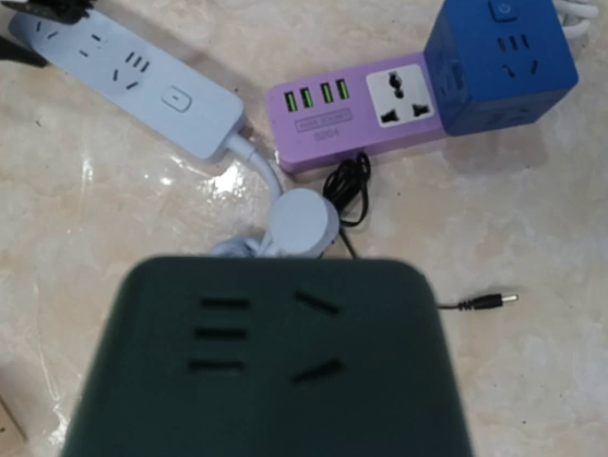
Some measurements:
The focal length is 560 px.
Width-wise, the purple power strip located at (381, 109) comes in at 5.0 centimeters.
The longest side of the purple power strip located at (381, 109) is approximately 9.7 centimeters.
